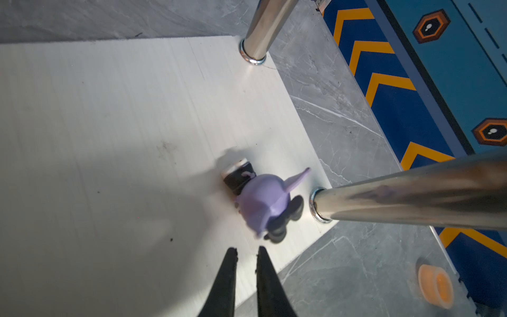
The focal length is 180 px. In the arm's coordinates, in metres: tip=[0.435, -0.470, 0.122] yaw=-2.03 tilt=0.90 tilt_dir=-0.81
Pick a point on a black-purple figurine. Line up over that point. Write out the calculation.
Black-purple figurine: at (263, 203)
Going straight down, the gripper lands at: (228, 248)
Error right in the image ~ 0.009 m
Error up in the image ~ 0.025 m
Image right, in the arm's axes = (cos(yaw), sin(yaw)) = (cos(-2.03), sin(-2.03)) = (-0.443, -0.896)
Image up, in the arm's axes = (-sin(yaw), cos(yaw)) = (0.896, -0.443)
Move = error right * image right + error up * image up = 0.009 * (-0.443, -0.896) + 0.025 * (0.896, -0.443) = (0.018, -0.019) m
Goal = tip + move = (0.435, -0.470) + (0.018, -0.019) = (0.453, -0.489) m
Distance to move = sqrt(0.018**2 + (-0.019)**2) = 0.026 m
Lined up to begin with (within 0.02 m)? 0.026 >= 0.02, so no
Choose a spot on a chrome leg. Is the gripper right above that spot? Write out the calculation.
Chrome leg: at (412, 200)
Going straight down, the gripper lands at: (228, 248)
Error right in the image ~ 0.077 m
Error up in the image ~ 0.026 m
Image right, in the arm's axes = (cos(yaw), sin(yaw)) = (cos(-2.03), sin(-2.03)) = (-0.443, -0.896)
Image up, in the arm's axes = (-sin(yaw), cos(yaw)) = (0.896, -0.443)
Move = error right * image right + error up * image up = 0.077 * (-0.443, -0.896) + 0.026 * (0.896, -0.443) = (-0.011, -0.081) m
Goal = tip + move = (0.435, -0.470) + (-0.011, -0.081) = (0.424, -0.551) m
Distance to move = sqrt((-0.011)**2 + (-0.081)**2) = 0.082 m
Lined up (within 0.02 m)? 0.082 >= 0.02, so no
